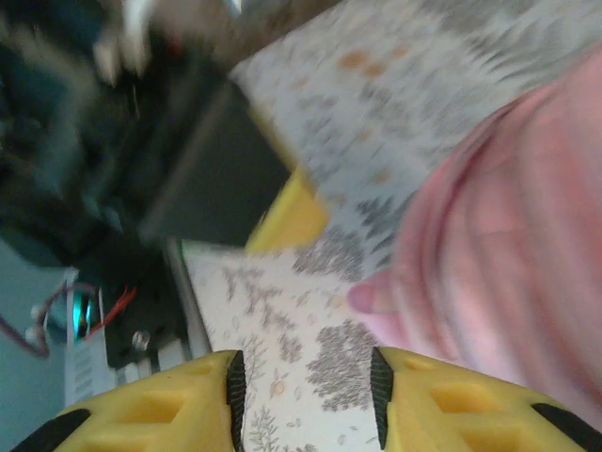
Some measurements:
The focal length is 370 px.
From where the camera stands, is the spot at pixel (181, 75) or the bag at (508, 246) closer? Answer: the spot at pixel (181, 75)
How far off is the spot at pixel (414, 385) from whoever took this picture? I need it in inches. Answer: 2.7 in
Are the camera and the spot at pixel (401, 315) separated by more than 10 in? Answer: no
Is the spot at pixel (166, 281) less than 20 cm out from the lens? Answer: no
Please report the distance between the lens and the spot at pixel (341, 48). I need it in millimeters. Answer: 465 mm
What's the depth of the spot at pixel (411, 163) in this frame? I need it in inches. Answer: 12.6 in
